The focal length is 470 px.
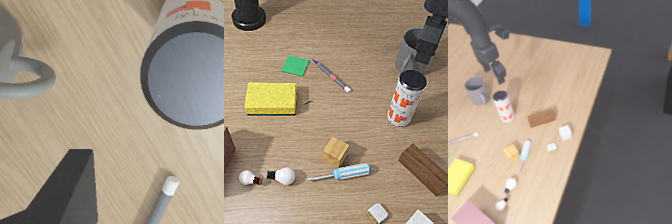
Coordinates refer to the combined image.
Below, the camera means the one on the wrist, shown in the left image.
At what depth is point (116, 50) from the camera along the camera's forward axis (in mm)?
352

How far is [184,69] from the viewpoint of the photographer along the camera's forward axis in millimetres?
210

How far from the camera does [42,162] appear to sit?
1.313 ft

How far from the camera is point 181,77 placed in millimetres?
212

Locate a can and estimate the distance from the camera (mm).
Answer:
[197, 61], 208 mm

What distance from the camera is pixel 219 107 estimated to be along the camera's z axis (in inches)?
8.46
